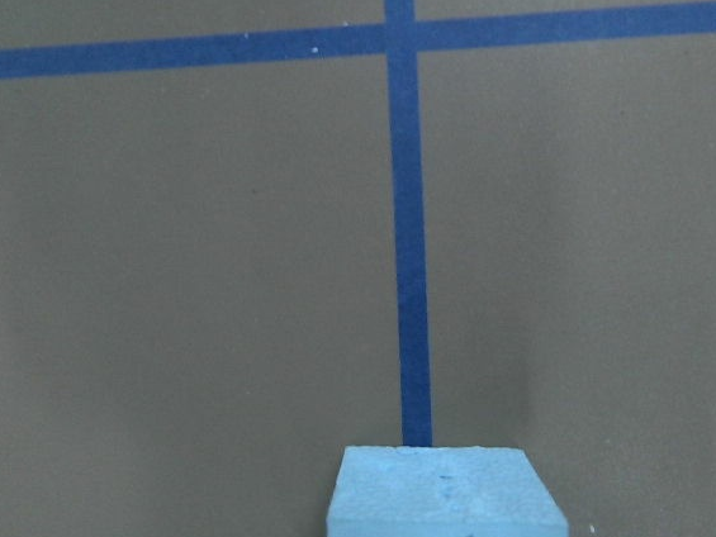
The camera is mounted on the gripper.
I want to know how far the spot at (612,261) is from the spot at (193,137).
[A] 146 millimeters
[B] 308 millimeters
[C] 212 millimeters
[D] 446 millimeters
[A]
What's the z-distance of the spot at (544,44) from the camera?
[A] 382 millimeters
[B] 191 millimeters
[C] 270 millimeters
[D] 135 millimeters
[B]
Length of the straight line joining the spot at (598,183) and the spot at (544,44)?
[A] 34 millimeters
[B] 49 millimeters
[B]
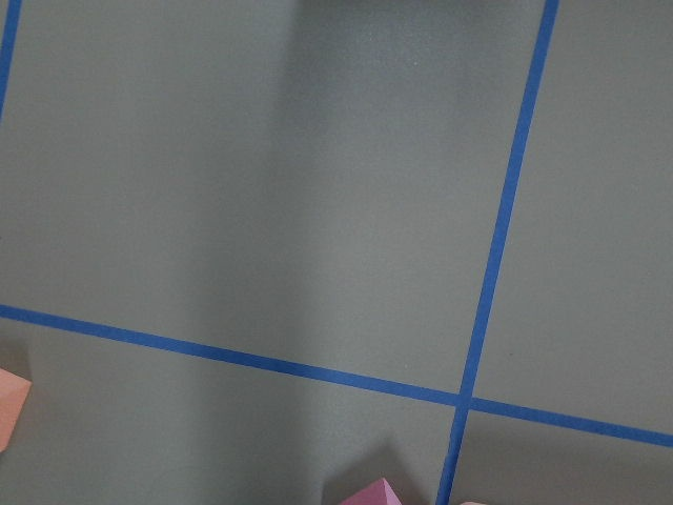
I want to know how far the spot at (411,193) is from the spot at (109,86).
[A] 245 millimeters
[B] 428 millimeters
[A]
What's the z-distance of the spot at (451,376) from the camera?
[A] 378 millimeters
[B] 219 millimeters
[A]
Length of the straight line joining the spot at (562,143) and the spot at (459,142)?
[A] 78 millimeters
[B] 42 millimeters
[A]
